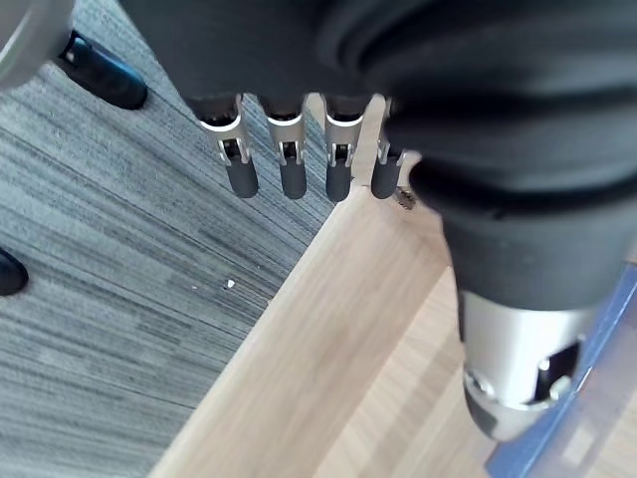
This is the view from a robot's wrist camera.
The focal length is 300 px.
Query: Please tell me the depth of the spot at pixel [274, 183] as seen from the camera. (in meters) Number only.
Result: 0.643
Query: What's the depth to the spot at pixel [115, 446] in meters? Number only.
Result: 0.602
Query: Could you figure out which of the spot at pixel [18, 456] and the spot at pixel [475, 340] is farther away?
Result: spot at pixel [18, 456]
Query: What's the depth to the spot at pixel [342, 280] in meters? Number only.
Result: 0.684
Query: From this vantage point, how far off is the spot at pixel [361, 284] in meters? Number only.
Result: 0.710
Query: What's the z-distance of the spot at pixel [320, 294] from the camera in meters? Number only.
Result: 0.667
